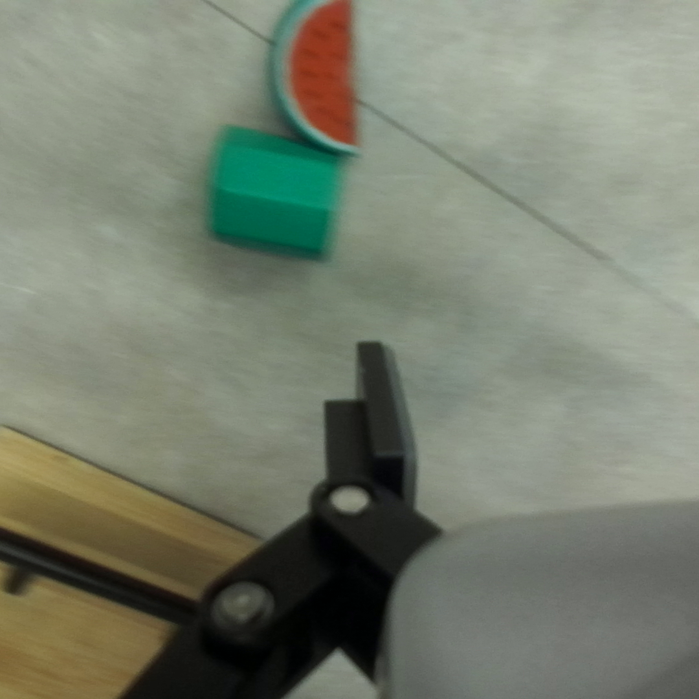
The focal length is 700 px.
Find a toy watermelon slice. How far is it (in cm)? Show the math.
Position in the image: (310, 59)
Opposite edges: (272, 78), (351, 75)
Span in the image = sqrt((351 - 272)**2 + (78 - 75)**2) = 79 px
Physical span ~ 2.4 cm
Distance from the camera = focal length * physical span / span in the image = 700 * 2.4 / 79 = 21.3 cm
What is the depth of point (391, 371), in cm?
13.4
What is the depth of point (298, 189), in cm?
22.8
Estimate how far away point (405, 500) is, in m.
0.116
